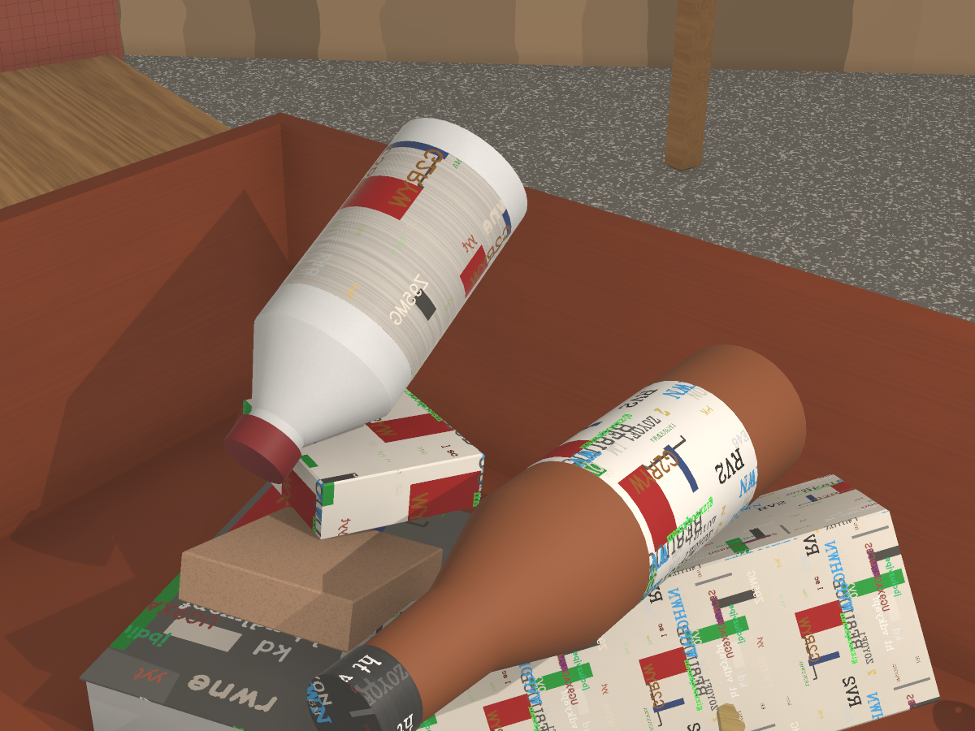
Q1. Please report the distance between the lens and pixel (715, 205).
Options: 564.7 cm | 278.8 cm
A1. 278.8 cm

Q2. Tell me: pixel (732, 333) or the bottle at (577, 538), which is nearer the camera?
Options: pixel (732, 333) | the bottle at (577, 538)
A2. the bottle at (577, 538)

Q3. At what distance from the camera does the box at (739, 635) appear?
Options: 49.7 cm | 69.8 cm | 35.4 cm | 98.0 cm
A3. 49.7 cm

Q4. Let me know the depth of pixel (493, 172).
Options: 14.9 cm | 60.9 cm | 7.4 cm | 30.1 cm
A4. 60.9 cm

